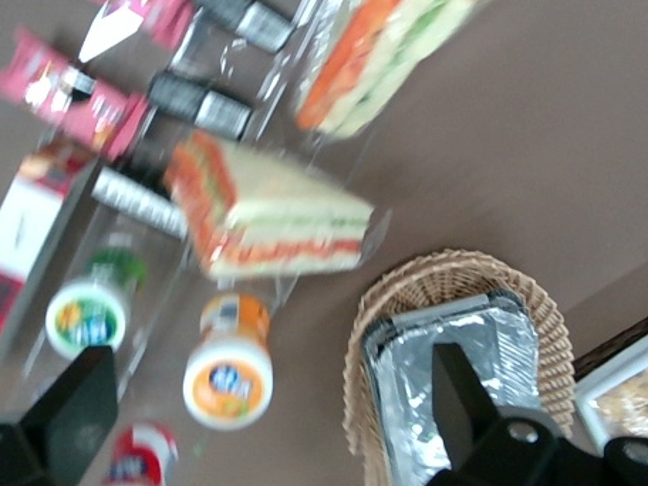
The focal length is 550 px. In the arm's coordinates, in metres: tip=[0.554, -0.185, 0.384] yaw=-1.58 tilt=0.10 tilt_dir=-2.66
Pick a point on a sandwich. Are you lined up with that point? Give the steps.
Sandwich: at (265, 218)
Spot straight below the gripper: (283, 189)
Gap right in the picture: about -0.010 m
Gap up in the picture: about -0.009 m
Picture right, in the arm's axes = (cos(yaw), sin(yaw)) = (cos(-1.58), sin(-1.58)) = (-0.009, -1.000)
Picture up, in the arm's axes = (-sin(yaw), cos(yaw)) = (1.000, -0.009)
Move = gap right * picture right + gap up * picture up = -0.010 * (-0.009, -1.000) + (-0.009) * (1.000, -0.009) = (-0.009, 0.010) m
New position = tip + move = (0.554, -0.185) + (-0.009, 0.010) = (0.545, -0.175) m
Length of the move = sqrt((-0.009)^2 + 0.010^2) = 0.013 m
Lined up (within 0.02 m)? 0.013 < 0.02, so yes
